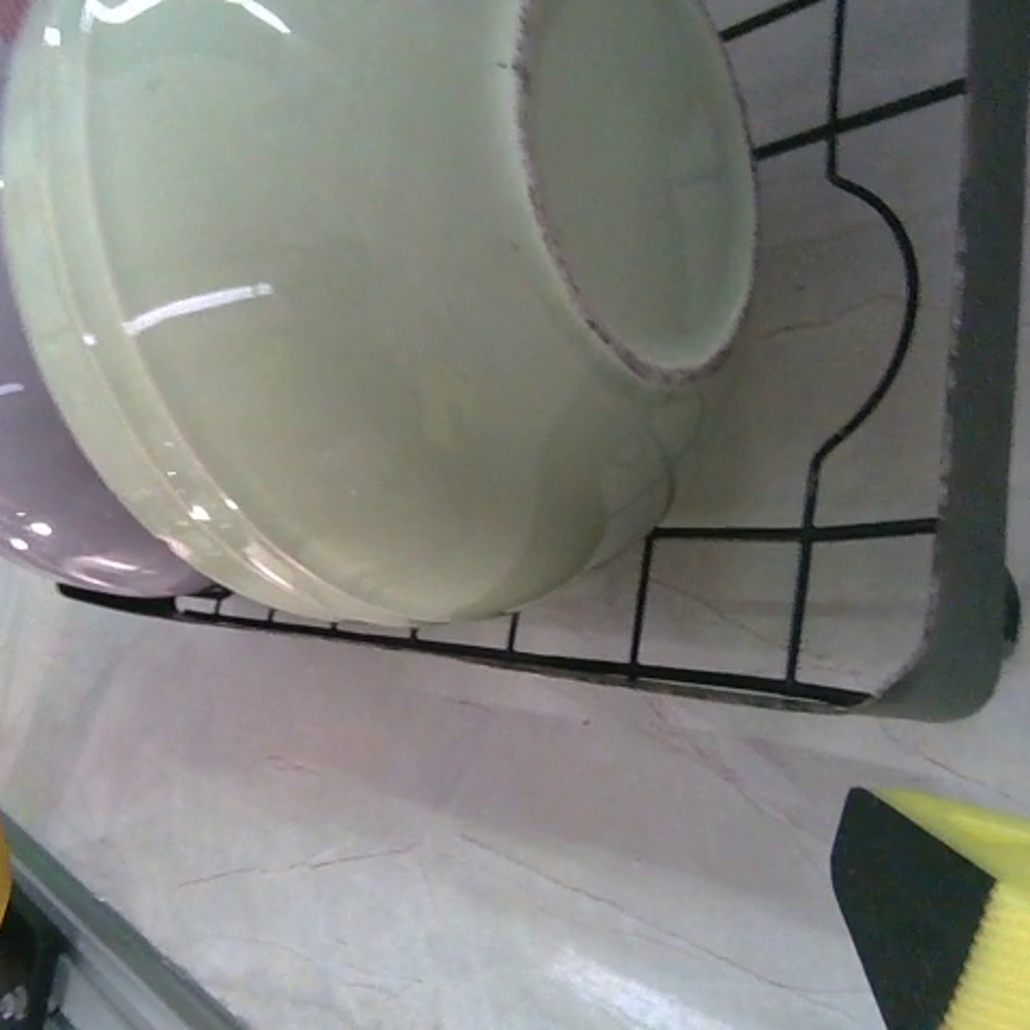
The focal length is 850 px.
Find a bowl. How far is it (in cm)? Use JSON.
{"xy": [380, 277], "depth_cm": 11.5}
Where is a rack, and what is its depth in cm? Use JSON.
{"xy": [947, 677], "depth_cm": 16.7}
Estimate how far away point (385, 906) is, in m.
0.265
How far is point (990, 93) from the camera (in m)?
0.185
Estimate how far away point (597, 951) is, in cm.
21.1
